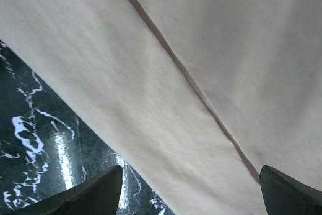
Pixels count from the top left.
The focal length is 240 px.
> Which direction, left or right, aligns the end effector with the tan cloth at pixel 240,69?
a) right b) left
a
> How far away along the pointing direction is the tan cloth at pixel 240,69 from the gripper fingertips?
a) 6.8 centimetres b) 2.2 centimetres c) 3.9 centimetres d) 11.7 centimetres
a
